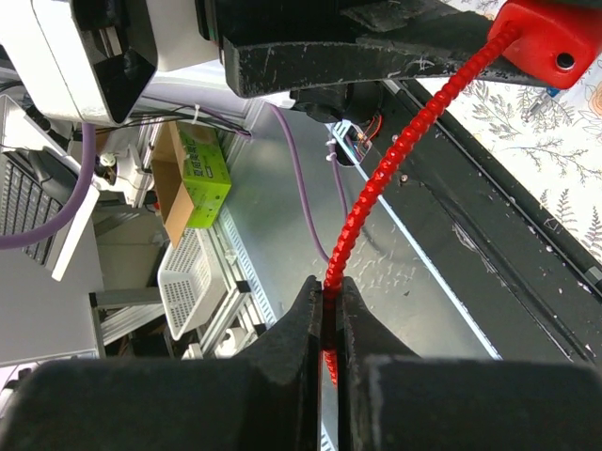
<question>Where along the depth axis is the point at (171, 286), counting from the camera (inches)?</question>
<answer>52.2 inches</answer>
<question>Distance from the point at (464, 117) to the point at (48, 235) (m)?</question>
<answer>0.439 meters</answer>
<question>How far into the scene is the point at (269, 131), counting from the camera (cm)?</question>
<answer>81.1 centimeters</answer>
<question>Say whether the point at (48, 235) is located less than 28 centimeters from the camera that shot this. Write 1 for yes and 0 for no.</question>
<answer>1</answer>
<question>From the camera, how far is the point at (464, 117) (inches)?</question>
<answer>18.7 inches</answer>
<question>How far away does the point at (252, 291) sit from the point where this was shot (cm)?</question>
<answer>85.0 centimeters</answer>
